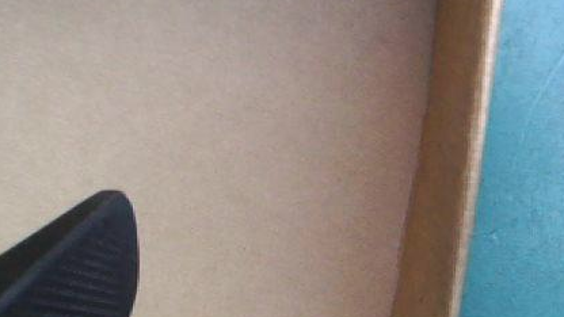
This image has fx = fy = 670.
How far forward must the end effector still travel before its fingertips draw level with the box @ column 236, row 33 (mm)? ~143 mm
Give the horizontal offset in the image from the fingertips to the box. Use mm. left: 50 mm
